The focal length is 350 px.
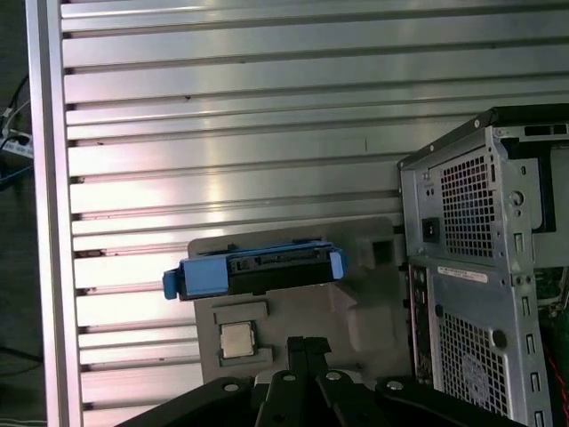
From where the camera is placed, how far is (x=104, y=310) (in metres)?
0.373

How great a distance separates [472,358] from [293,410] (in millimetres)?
220

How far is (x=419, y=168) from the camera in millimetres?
356

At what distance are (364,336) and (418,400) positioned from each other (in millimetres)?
135

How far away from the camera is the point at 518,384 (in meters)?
0.207

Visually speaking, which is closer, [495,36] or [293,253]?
[293,253]

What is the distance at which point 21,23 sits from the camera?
1233mm

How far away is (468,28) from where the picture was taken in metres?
0.395

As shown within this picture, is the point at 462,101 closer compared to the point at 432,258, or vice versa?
the point at 432,258

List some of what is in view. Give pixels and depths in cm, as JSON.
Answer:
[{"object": "small square chip", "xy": [236, 341], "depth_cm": 35.6}]

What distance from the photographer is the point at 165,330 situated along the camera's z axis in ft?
1.225

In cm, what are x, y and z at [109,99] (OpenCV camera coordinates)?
(-18.9, -13.0, 38.3)

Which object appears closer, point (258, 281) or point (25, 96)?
point (258, 281)

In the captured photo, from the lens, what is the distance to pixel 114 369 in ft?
1.220

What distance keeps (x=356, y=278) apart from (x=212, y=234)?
0.525 feet

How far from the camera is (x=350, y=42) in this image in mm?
391

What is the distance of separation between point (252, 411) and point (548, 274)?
380 mm

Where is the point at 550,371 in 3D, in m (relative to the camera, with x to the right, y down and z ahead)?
(0.166, 0.095, 0.216)
